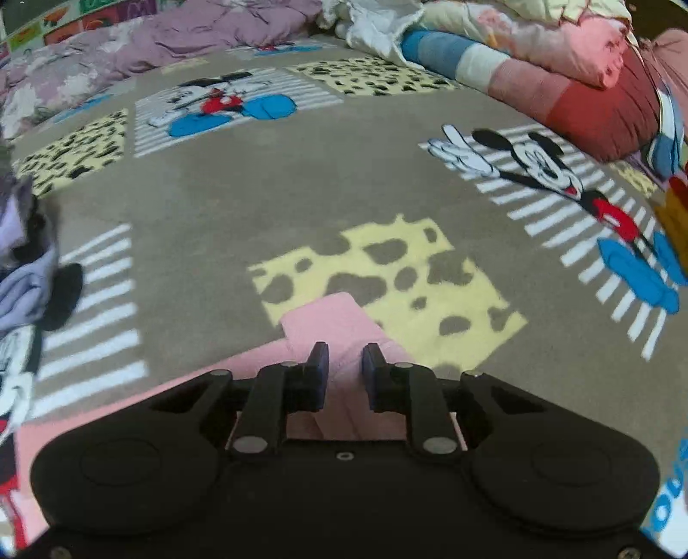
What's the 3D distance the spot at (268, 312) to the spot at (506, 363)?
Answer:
14.3cm
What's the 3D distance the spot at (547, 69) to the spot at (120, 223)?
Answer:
67.0cm
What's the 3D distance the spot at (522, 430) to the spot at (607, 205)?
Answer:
40.5cm
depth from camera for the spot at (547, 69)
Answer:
39.9cm
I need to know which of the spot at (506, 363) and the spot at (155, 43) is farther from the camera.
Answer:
the spot at (155, 43)
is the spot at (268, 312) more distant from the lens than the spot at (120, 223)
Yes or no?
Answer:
no
